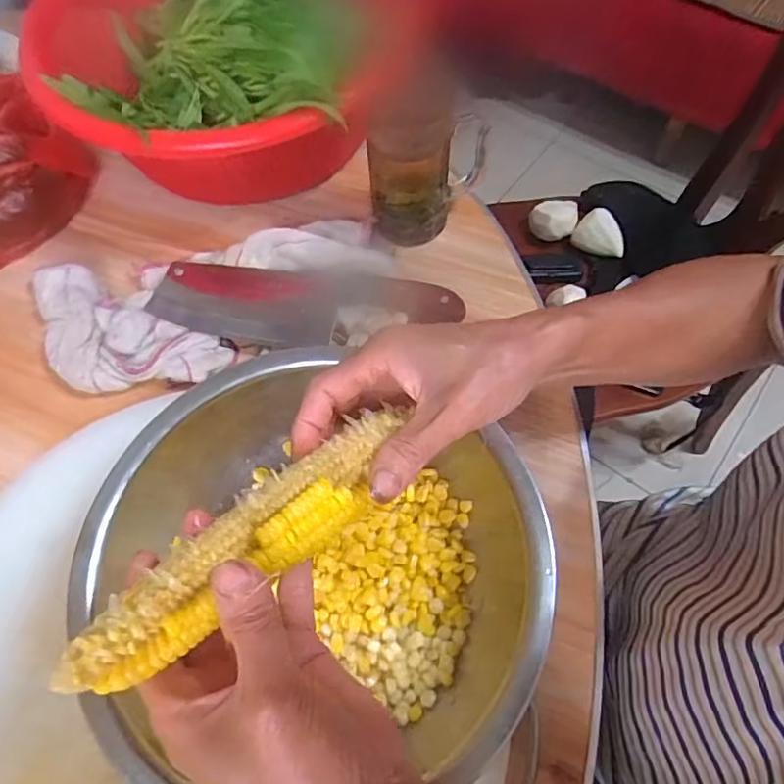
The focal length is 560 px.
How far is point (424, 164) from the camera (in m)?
0.484
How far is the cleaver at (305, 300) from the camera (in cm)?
52.2
